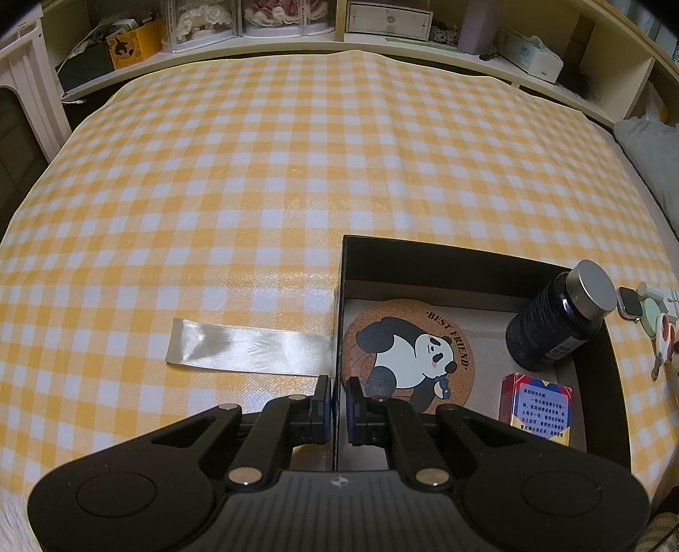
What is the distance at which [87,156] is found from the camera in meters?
0.283

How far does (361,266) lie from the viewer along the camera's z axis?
0.201 meters

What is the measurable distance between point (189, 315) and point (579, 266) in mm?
271

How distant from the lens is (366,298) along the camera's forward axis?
225 millimetres

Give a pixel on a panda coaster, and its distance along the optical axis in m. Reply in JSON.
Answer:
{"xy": [409, 354], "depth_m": 0.206}

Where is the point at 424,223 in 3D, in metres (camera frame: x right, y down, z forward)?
(0.078, -0.078, 0.274)

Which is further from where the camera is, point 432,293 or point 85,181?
point 85,181

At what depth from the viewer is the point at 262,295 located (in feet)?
0.753

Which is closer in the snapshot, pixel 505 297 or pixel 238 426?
pixel 238 426

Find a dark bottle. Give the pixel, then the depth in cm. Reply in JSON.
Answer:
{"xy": [556, 327], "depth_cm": 17.1}

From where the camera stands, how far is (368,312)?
8.63 inches

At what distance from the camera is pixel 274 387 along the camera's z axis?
202 mm

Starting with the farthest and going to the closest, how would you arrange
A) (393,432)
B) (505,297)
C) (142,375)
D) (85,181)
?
(85,181) > (505,297) > (142,375) > (393,432)

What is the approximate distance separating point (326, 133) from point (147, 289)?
245mm

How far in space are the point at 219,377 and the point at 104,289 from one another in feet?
0.442

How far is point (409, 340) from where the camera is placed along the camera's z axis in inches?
8.34

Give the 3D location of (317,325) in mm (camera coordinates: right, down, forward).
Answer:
(-15, 12, 224)

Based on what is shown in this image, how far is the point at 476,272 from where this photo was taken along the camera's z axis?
0.201 meters

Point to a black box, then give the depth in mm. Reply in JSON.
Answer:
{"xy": [466, 258], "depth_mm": 191}

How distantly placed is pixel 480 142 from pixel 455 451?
39.2cm
